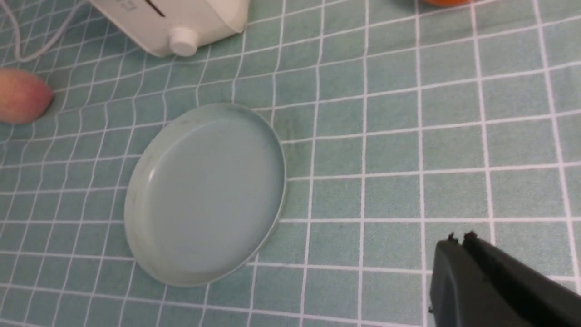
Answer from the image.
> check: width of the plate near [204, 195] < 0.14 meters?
No
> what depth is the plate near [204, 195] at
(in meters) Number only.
0.419
